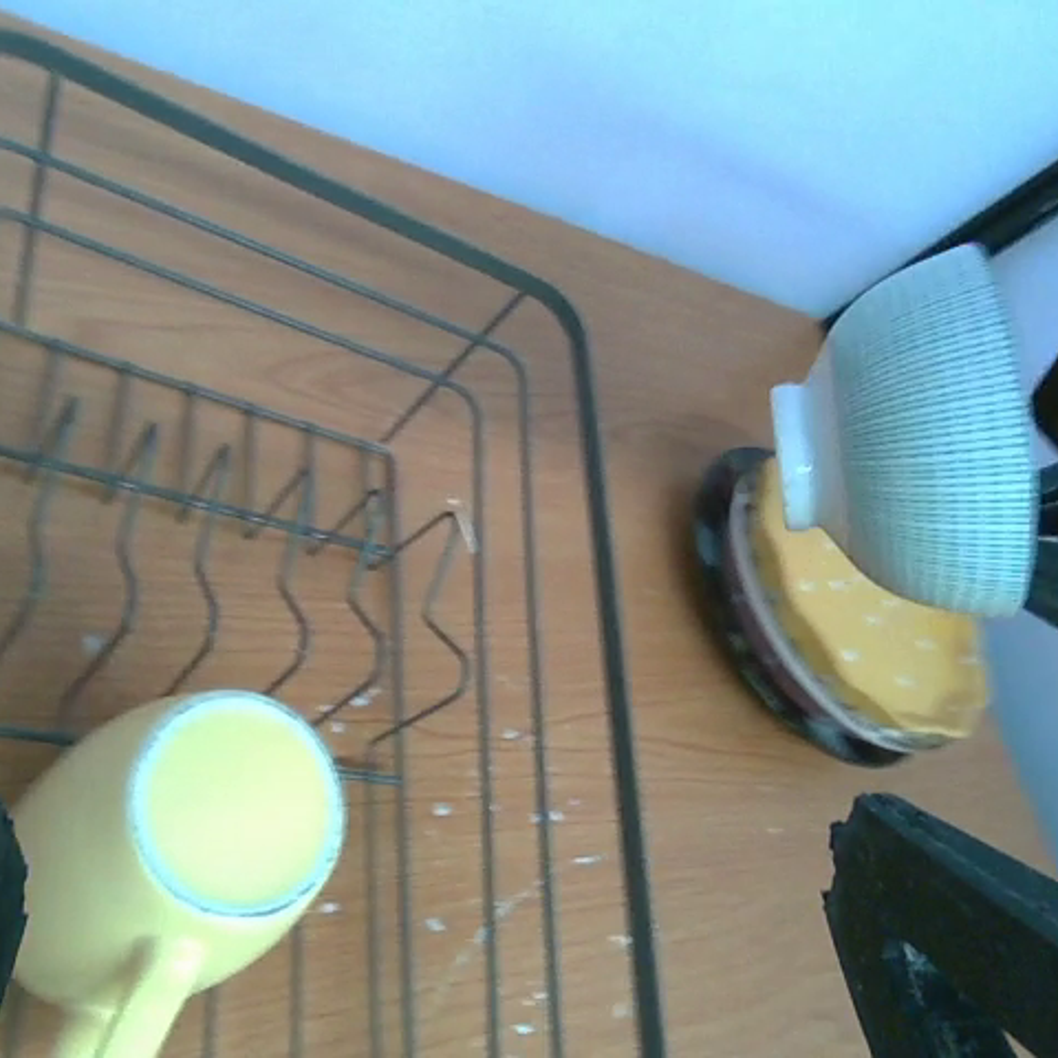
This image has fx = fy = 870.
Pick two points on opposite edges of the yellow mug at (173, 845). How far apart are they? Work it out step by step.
Physical size ≈ 10.6 cm
Edges: (21, 983), (307, 724)
Apparent size = √((307 − 21)² + (983 − 724)²) = 386 px
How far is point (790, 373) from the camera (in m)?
0.751
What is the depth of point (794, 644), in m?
0.478
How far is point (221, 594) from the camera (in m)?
0.365
